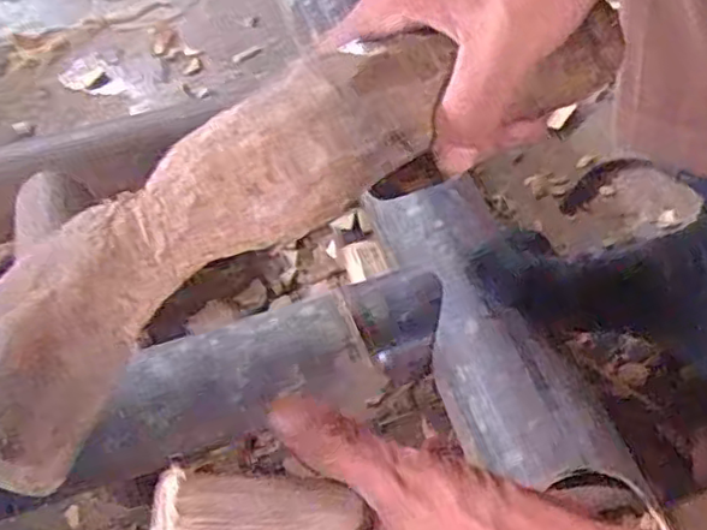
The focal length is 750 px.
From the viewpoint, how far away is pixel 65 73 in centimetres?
77.8

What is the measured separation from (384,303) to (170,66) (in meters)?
0.427

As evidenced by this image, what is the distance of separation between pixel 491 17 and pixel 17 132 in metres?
0.594

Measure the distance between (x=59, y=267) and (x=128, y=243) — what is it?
0.023 meters

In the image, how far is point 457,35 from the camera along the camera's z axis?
27.3cm

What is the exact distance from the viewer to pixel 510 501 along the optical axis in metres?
0.236

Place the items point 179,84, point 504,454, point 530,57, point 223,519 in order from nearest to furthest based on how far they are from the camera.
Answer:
point 223,519
point 530,57
point 504,454
point 179,84

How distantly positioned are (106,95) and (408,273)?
16.99 inches

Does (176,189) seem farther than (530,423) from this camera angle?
No

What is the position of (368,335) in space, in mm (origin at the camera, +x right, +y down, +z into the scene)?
(9, 42, 442)

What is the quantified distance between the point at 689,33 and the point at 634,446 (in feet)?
0.833

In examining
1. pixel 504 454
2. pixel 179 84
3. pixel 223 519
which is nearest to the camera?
pixel 223 519

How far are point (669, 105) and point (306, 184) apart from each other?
0.277 m

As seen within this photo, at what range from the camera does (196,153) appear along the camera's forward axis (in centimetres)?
26.8

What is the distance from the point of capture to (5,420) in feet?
0.796

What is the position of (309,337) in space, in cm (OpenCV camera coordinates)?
(-2.5, 4.2, 43.9)

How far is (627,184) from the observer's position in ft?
1.921

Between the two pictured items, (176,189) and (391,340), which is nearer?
(176,189)

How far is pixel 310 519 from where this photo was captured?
249 millimetres

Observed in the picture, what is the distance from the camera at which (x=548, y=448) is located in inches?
14.53

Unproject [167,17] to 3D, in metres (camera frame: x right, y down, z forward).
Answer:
(-0.193, -0.260, 0.812)

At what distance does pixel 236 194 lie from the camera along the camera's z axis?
0.864ft

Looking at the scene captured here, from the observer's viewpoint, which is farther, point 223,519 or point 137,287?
point 137,287
